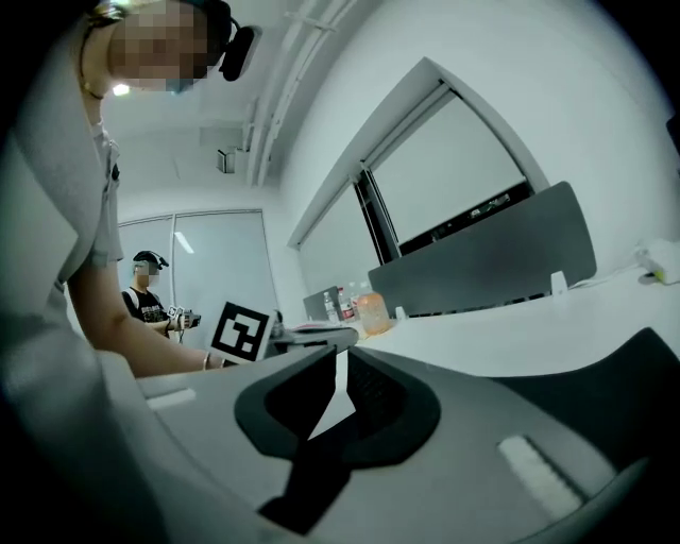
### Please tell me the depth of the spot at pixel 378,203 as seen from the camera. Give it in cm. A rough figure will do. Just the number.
96

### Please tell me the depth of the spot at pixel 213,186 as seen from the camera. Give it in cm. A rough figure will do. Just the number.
169

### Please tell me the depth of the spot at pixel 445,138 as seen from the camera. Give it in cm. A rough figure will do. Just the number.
56

